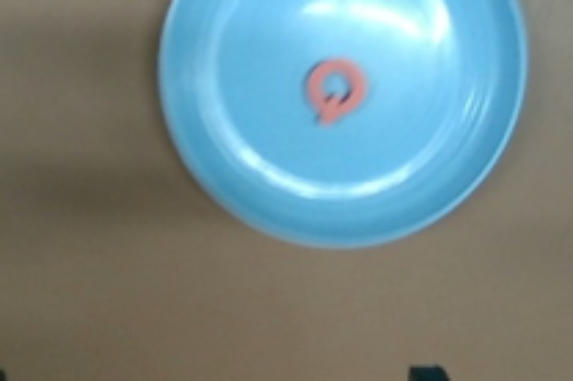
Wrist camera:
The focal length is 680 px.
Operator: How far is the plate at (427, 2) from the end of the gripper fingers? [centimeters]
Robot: 27.2
